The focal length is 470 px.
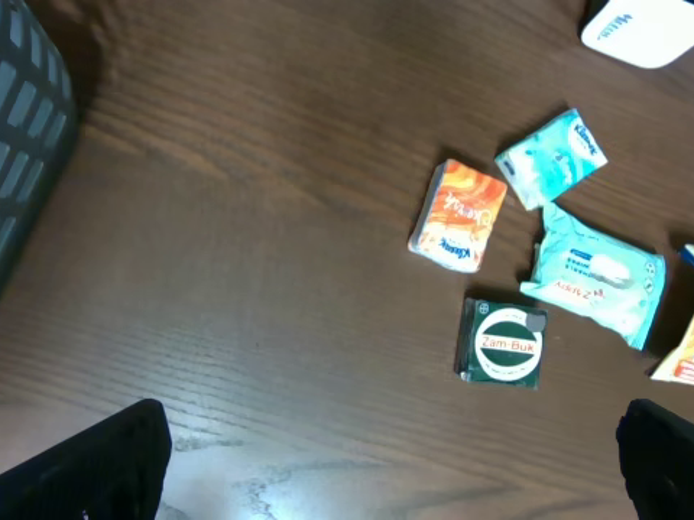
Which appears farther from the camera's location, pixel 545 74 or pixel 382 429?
pixel 545 74

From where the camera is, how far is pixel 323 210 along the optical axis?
360mm

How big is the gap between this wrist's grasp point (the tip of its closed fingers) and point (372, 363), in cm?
27.1

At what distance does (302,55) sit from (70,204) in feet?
0.644

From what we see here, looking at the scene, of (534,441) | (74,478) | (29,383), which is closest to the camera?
(74,478)

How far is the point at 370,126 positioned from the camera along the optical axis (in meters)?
0.366

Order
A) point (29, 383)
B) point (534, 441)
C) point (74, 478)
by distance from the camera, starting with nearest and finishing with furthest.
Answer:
point (74, 478) → point (29, 383) → point (534, 441)

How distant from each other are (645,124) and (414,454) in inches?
13.86

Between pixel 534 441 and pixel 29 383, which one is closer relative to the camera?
pixel 29 383

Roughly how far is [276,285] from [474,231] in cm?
15.3

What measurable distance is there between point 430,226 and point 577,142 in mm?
141

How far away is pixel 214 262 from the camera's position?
349 mm

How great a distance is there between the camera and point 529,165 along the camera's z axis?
35.5 cm

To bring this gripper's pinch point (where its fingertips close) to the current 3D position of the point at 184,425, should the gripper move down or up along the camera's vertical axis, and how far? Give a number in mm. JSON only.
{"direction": "down", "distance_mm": 84}

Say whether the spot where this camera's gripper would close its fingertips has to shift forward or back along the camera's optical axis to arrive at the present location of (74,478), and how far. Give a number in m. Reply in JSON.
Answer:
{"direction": "back", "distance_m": 0.018}

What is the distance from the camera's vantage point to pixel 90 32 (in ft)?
1.124

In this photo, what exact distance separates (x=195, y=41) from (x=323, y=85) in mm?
96

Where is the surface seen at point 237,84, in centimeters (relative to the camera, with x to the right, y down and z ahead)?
(-8.0, -13.0, 35.4)

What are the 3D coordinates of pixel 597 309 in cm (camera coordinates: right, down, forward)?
(20.2, 4.0, 36.0)

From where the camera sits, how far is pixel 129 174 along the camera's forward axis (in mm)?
343

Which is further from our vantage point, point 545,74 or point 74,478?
point 545,74

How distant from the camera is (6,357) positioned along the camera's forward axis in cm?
33.0

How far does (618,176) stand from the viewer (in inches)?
15.51

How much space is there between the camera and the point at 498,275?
0.377 meters

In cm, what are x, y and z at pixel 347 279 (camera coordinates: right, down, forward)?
(0.1, 1.5, 36.1)

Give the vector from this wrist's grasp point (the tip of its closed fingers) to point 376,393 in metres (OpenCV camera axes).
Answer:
(0.016, 0.069, 0.266)

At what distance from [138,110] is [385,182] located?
184 mm
